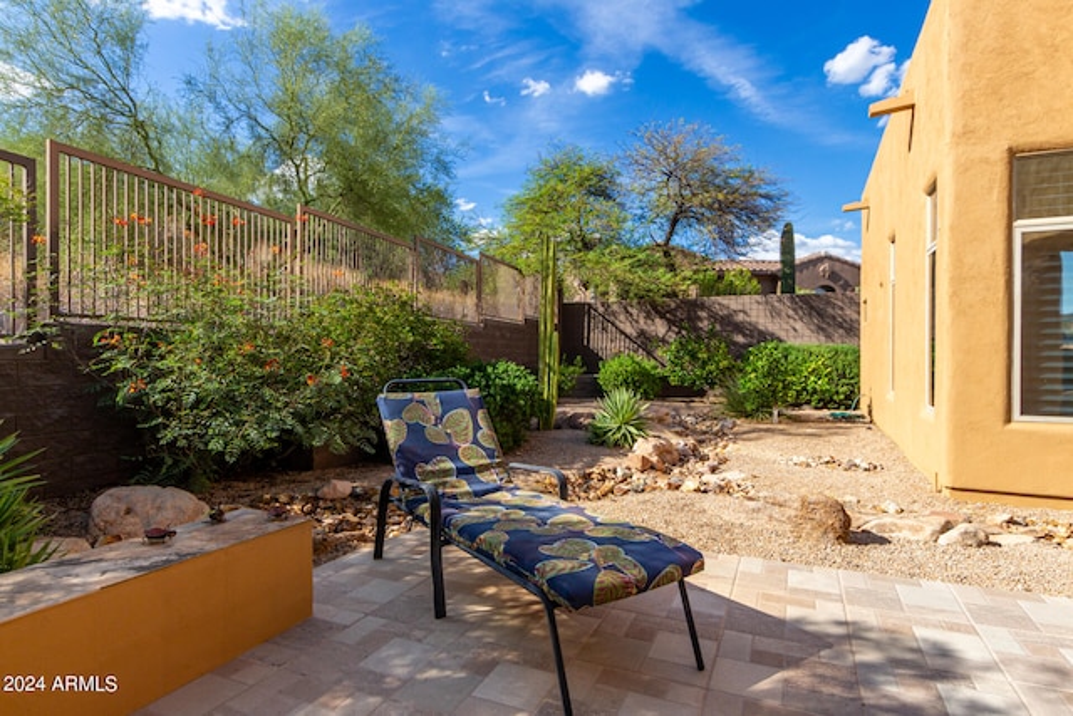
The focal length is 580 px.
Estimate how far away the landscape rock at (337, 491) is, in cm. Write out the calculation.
Opposite edges: (318, 490), (352, 490)
Real size ≈ 29.3 cm
Apparent size = 352 - 318 = 34 px
Depth = focal length · real size / apparent size = 580 · 29.3 / 34 = 499.8 cm
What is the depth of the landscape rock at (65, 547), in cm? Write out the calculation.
Opposite edges: (34, 551), (87, 541)
Real size ≈ 28.5 cm
Apparent size = √((87 - 34)² + (551 - 541)²) = 54 px
Depth = focal length · real size / apparent size = 580 · 28.5 / 54 = 306.1 cm
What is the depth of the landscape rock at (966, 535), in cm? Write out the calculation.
Opposite edges: (937, 538), (989, 539)
Real size ≈ 34.4 cm
Apparent size = √((989 - 937)² + (539 - 538)²) = 52 px
Depth = focal length · real size / apparent size = 580 · 34.4 / 52 = 383.7 cm
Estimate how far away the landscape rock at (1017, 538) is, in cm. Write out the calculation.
Opposite edges: (989, 541), (1037, 538)
Real size ≈ 32.6 cm
Apparent size = √((1037 - 989)² + (541 - 538)²) = 48 px
Depth = focal length · real size / apparent size = 580 · 32.6 / 48 = 393.9 cm
